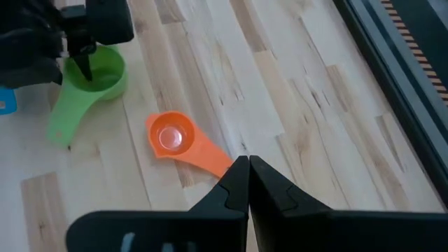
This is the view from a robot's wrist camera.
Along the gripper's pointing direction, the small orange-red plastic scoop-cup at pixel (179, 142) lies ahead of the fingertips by 0.19 meters.
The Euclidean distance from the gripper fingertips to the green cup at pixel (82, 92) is 0.26 meters.
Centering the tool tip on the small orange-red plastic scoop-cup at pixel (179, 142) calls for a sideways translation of 0.08 meters left.
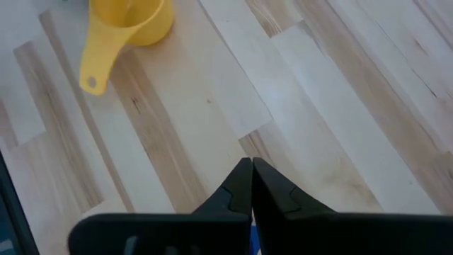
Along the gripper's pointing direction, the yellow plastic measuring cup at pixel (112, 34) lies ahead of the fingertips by 0.14 meters.
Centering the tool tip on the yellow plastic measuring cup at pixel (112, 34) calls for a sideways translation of 0.12 meters left.
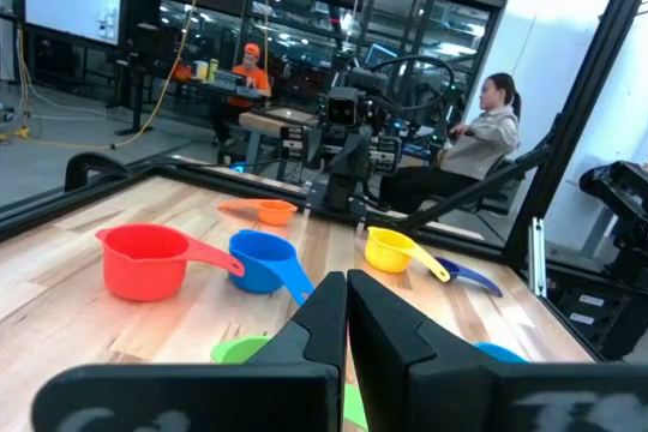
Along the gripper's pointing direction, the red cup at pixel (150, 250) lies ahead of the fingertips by 0.29 meters.
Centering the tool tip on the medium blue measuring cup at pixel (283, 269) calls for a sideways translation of 0.04 meters left.
